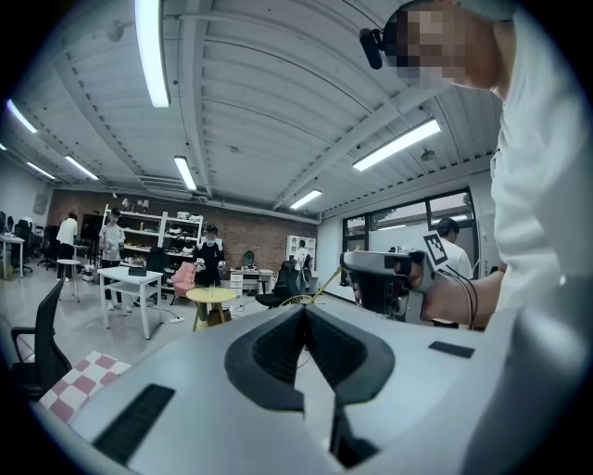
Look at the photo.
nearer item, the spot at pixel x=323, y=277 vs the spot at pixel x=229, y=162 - the spot at pixel x=229, y=162
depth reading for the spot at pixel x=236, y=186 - 11.4 ft
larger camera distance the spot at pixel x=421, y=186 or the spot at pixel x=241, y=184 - the spot at pixel x=241, y=184
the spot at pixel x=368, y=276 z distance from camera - 0.7 ft
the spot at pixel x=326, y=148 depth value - 6.6 ft
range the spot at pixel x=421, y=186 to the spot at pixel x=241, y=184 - 13.6 ft
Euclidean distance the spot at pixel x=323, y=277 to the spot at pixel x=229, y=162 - 14.5 ft
